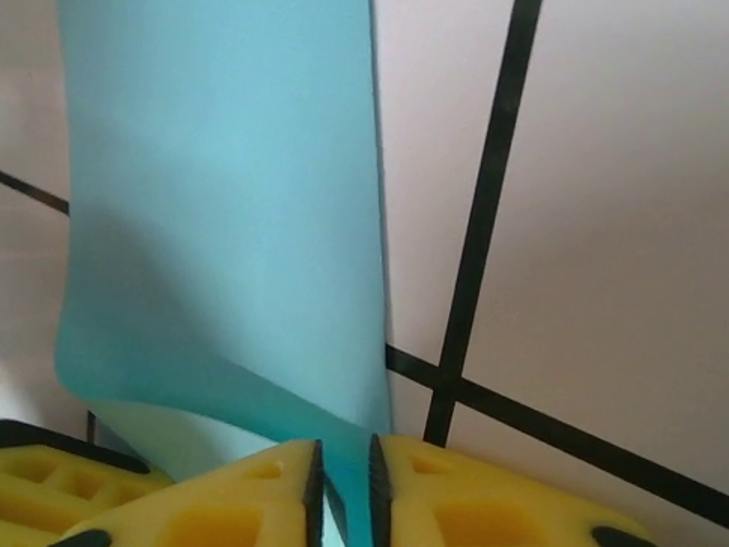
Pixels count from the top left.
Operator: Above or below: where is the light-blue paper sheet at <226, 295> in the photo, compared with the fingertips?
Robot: Above.
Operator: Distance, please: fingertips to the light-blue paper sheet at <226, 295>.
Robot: 0.045m.
